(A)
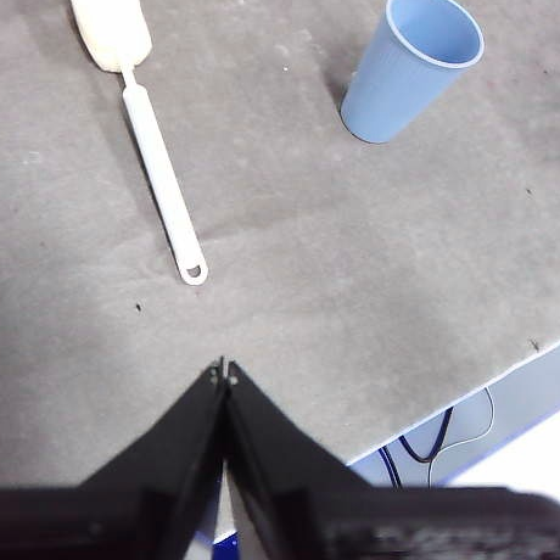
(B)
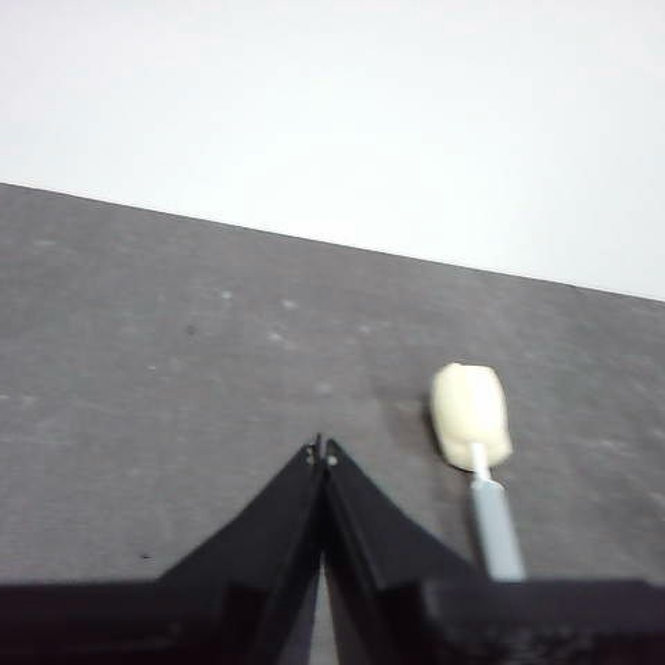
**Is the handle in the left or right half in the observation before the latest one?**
Left.

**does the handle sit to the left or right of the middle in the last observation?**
Right.

